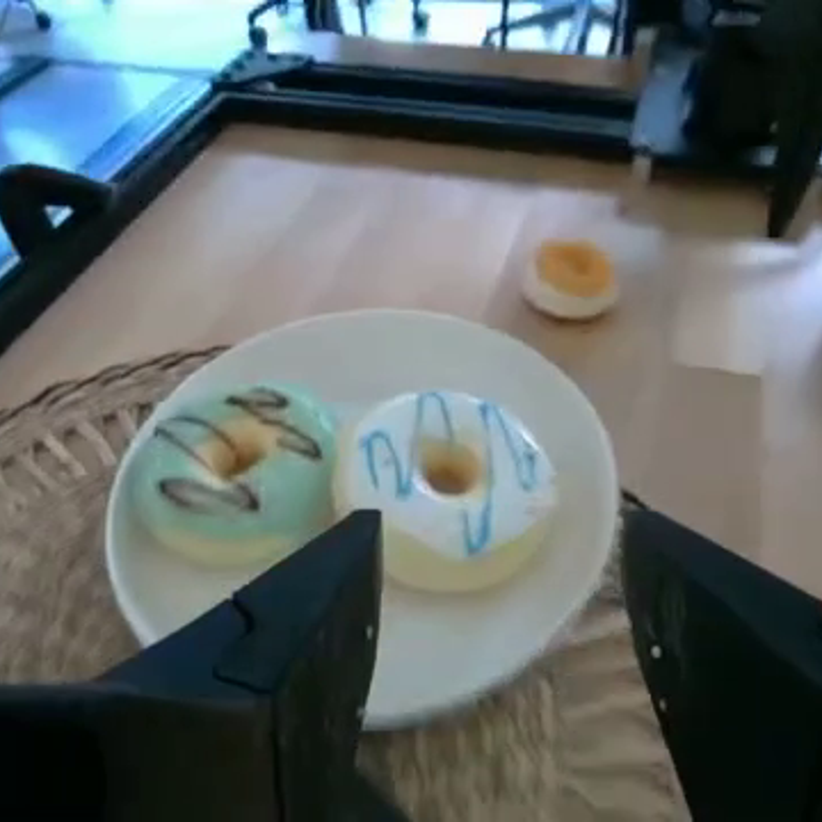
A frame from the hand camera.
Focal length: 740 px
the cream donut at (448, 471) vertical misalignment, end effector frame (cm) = 5.6 down
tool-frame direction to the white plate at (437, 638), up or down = down
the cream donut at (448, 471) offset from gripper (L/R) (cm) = 0.7 left
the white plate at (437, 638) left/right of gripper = left
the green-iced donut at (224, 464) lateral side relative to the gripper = left
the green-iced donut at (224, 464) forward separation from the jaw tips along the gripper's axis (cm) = 17.1
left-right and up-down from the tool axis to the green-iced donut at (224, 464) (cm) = 9.5 left, then 6.1 down
